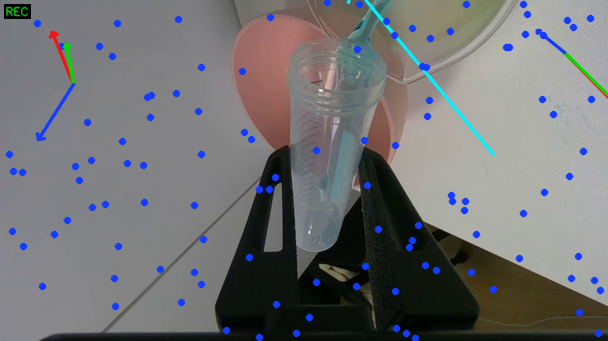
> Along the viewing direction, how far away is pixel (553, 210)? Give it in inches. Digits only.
9.8
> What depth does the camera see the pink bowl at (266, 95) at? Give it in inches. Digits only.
11.4
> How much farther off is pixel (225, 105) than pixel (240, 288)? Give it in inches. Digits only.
11.1
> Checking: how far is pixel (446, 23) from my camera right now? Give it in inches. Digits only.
8.2
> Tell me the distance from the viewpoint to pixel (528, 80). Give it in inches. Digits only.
7.8
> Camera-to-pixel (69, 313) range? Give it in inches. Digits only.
11.6
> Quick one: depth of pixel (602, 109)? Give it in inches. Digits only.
7.3
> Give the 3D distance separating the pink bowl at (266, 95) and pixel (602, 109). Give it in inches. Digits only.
9.5
